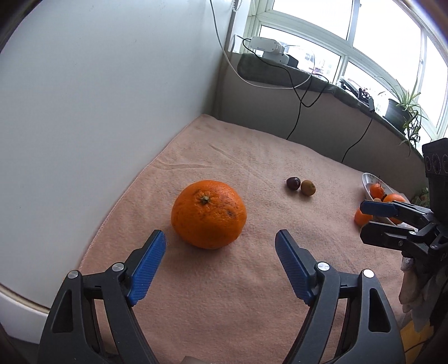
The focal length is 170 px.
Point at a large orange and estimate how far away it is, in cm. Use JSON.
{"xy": [208, 214], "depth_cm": 14.4}
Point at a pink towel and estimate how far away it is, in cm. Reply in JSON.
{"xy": [251, 293], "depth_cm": 13.8}
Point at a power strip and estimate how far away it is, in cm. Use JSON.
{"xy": [267, 46], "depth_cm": 39.7}
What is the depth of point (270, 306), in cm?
12.9
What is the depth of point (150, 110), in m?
0.193
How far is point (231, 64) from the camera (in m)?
0.432
